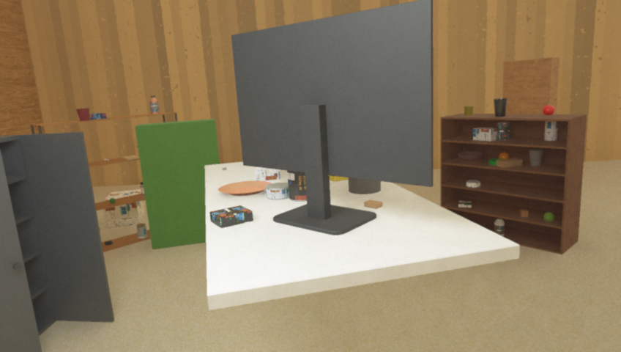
Q: What is the distance between the camera and the monitor @ x=339, y=105?
a) 119.6 in b) 68.0 in c) 22.0 in d) 38.7 in
A: d) 38.7 in
Q: What is the distance between the camera and the box @ x=231, y=216?
a) 42.1 in b) 161.7 in c) 82.5 in
A: a) 42.1 in
Q: What is the distance between the camera and the plate @ x=244, y=188?
a) 57.3 in b) 35.8 in
A: a) 57.3 in
Q: What is the distance between the camera and pixel x=559, y=275?
a) 124.3 in b) 88.4 in
A: b) 88.4 in
